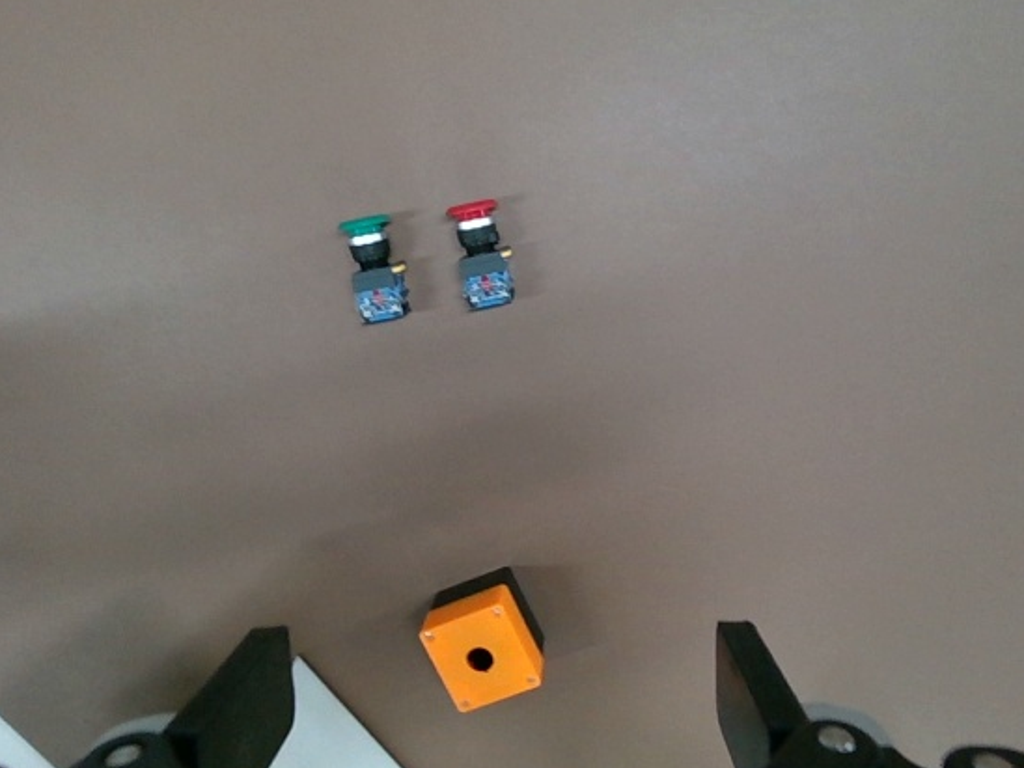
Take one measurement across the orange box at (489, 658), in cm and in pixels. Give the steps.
True size ~ 9.3 cm
Edge pixels: (461, 588), (505, 697)
Size in the image = sqrt((505 - 461)**2 + (697 - 588)**2) = 118 px
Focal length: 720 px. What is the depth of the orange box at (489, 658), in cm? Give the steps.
Distance from the camera = focal length * true size / size in the image = 720 * 9.3 / 118 = 56.7 cm
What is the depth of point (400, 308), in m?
0.55
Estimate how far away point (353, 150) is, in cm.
54.4
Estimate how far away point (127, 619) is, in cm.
64.7
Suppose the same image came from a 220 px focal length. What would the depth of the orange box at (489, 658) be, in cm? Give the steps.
Distance from the camera = focal length * true size / size in the image = 220 * 9.3 / 118 = 17.3 cm
